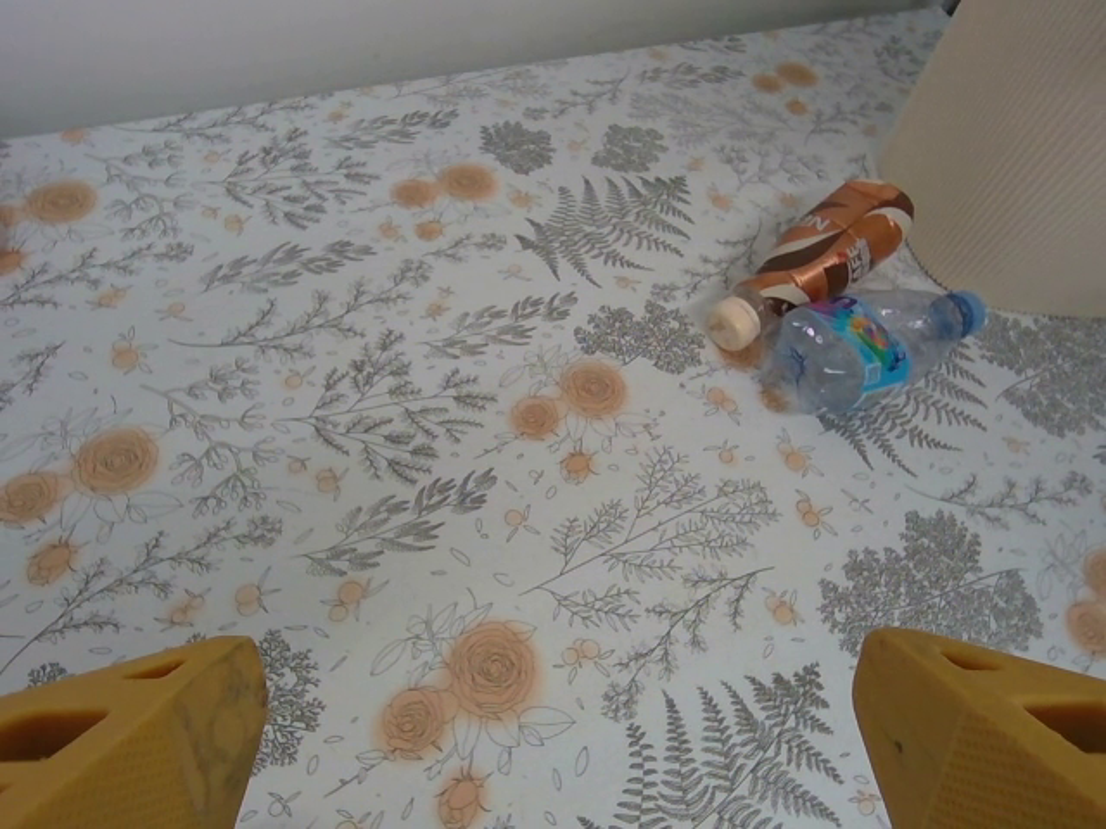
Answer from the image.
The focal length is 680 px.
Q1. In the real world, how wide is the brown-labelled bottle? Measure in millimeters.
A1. 52 mm

